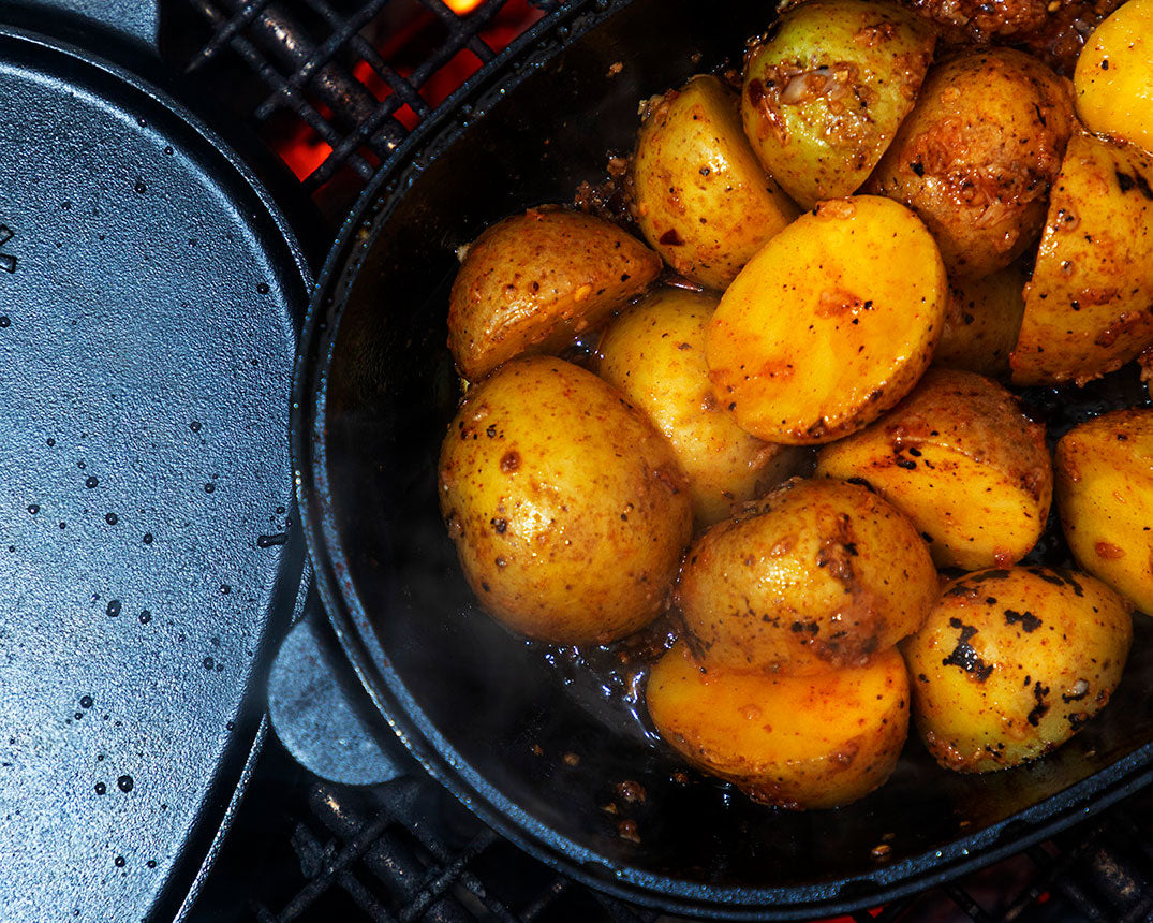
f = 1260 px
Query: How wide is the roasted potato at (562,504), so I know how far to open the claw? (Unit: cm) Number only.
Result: 5.0
